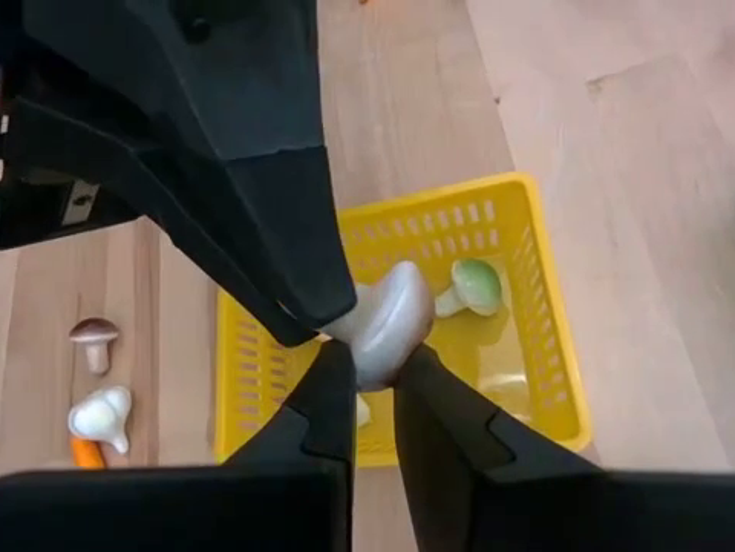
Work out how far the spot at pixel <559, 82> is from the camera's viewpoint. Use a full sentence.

Along the camera's viewing axis, the spot at pixel <559, 82> is 11.2 in out.

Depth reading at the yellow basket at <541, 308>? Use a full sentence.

The yellow basket at <541, 308> has a depth from the camera of 8.3 in.

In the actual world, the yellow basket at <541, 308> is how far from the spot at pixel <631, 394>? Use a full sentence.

The spot at pixel <631, 394> lies at a distance from the yellow basket at <541, 308> of about 2.4 in.

